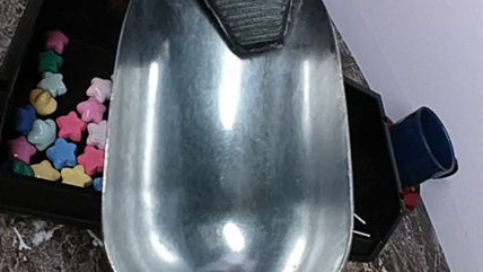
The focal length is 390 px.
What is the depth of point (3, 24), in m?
0.283
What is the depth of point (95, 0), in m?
0.279
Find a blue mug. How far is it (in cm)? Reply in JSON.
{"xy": [424, 156], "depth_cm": 40.9}
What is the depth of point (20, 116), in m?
0.243
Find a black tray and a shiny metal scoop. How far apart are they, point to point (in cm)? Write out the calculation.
Black tray: at (76, 1), depth ~ 27.5 cm
Shiny metal scoop: at (227, 193), depth ~ 9.2 cm
Difference across the image ~ 17.5 cm
Depth difference = 27.5 - 9.2 = 18.3 cm
Distance = sqrt(difference across the image**2 + depth difference**2) = sqrt(17.5**2 + 18.3**2) = 25.3 cm
